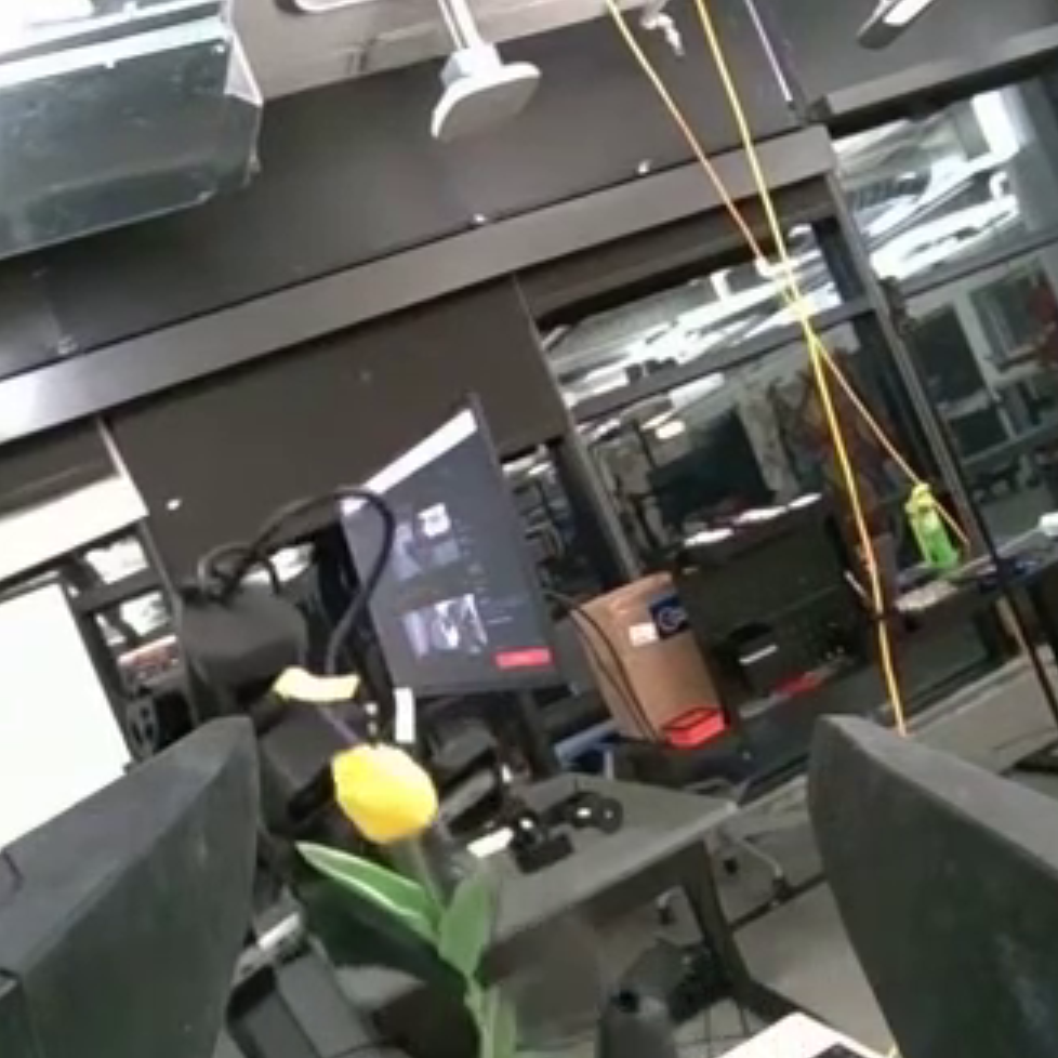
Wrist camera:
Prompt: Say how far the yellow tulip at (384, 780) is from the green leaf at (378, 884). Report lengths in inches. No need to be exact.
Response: 2

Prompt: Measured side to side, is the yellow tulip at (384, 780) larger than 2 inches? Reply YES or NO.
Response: NO

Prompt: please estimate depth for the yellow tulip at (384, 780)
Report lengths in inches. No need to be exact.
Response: 18

